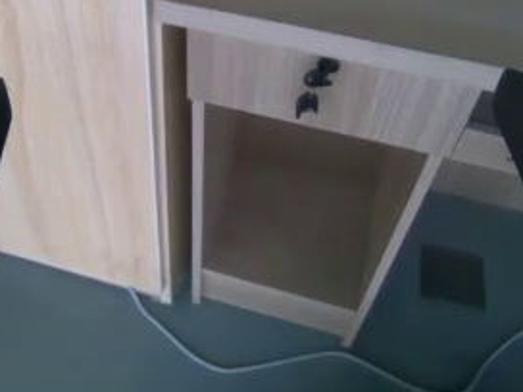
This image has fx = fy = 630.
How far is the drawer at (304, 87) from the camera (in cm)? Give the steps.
Physical size ≈ 26.8 cm
Endpoints: (188, 62), (464, 123)
Size in pixels = √((464 - 188)² + (123 - 62)²) = 283 px
Depth = focal length · physical size / size in pixels = 630 · 26.8 / 283 = 59.7 cm
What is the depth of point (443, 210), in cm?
113.6
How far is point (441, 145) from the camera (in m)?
0.612
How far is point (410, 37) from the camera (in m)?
0.538
